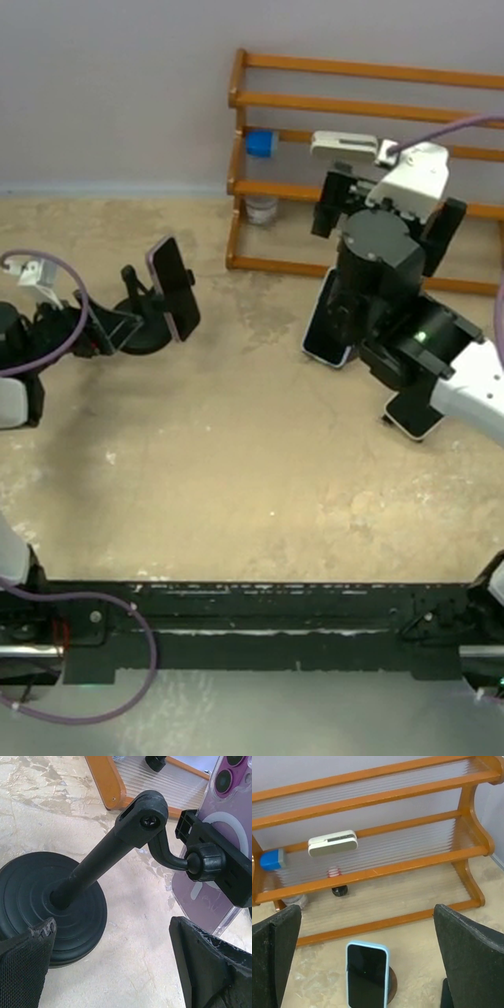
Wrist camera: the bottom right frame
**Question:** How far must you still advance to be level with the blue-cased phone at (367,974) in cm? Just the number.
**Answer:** 5

